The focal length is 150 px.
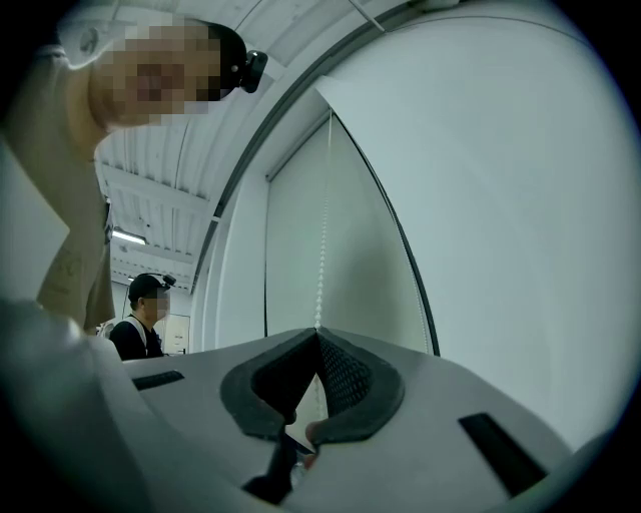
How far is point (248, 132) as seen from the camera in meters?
0.954

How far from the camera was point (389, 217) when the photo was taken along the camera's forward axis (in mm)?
376

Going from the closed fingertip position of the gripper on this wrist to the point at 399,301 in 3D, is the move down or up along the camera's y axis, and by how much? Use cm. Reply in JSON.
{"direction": "down", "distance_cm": 5.2}

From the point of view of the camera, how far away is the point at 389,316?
1.011 ft

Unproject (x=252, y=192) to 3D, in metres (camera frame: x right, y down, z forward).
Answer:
(-0.494, -0.463, 1.051)

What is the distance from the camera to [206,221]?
1.788 meters

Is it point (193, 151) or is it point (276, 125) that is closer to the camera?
point (276, 125)

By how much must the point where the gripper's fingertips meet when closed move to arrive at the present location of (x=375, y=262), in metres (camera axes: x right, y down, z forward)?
(0.153, -0.032, 0.265)

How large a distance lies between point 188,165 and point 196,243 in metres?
1.706

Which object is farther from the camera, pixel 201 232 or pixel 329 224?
pixel 201 232

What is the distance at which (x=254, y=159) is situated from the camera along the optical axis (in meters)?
1.087

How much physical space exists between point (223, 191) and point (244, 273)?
128.8 cm

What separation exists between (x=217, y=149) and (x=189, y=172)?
1.635 feet

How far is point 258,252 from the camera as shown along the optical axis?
908 millimetres

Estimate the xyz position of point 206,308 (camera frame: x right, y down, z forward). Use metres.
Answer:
(-1.102, 0.539, 1.255)

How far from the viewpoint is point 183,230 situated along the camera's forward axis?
2.125m

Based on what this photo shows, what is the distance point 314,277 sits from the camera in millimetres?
517

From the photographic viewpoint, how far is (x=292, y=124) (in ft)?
2.867

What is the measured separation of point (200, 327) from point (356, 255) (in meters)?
3.392

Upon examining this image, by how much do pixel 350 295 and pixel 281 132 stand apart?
1182mm

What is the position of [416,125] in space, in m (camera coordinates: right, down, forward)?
(0.175, -0.228, 0.192)

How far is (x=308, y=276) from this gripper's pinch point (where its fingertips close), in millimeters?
435

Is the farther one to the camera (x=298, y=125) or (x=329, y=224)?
(x=298, y=125)

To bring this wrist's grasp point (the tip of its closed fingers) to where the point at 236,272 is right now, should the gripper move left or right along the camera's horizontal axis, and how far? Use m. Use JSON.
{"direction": "left", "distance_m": 0.432}

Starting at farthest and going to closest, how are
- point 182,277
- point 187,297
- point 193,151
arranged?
point 187,297
point 182,277
point 193,151

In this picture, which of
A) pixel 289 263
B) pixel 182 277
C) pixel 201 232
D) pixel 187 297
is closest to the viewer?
pixel 289 263

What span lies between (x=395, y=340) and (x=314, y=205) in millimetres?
558
